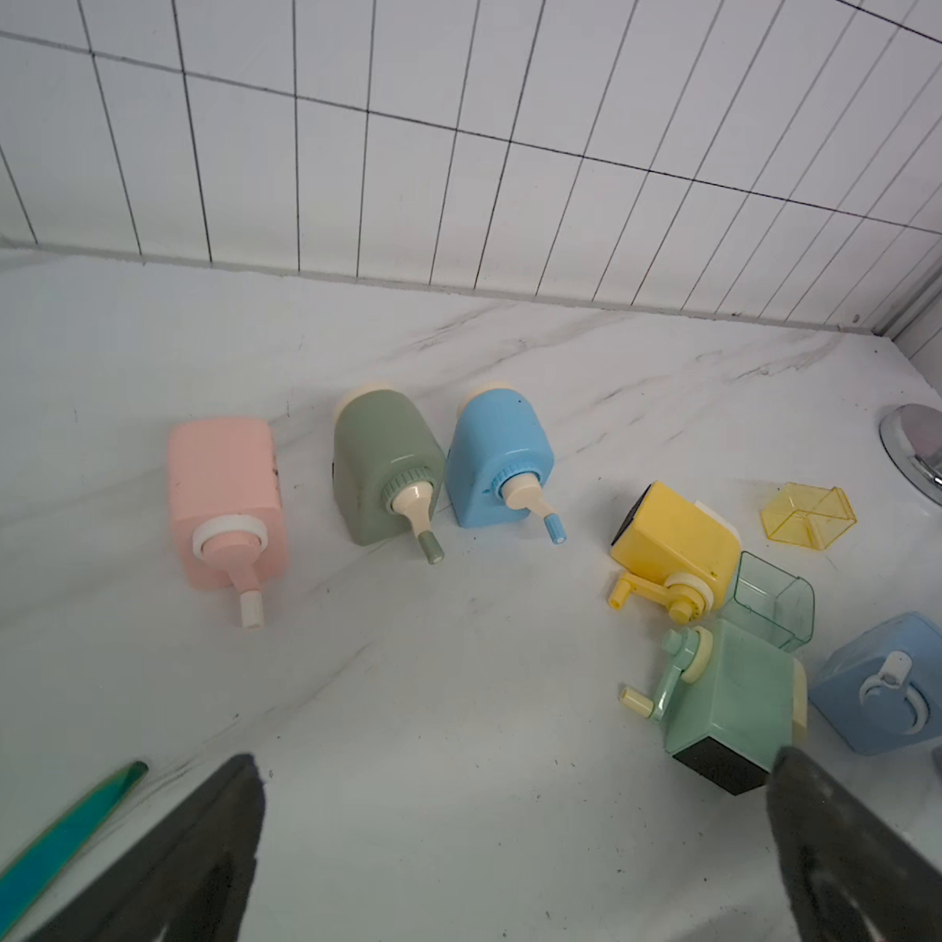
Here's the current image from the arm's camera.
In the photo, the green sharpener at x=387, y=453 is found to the left of the gripper.
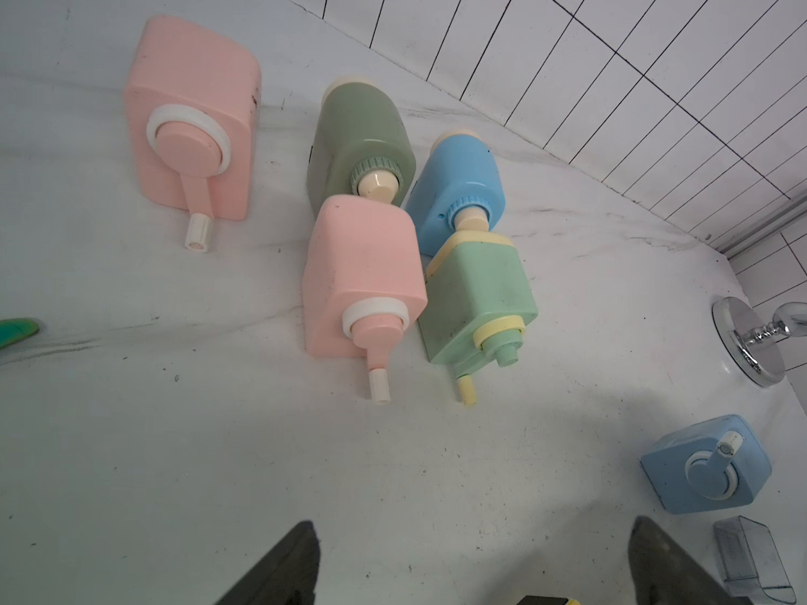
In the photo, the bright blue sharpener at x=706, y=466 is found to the right of the gripper.
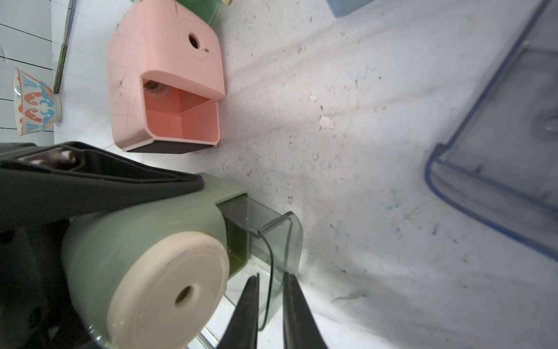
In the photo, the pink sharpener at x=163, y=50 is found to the left of the gripper.
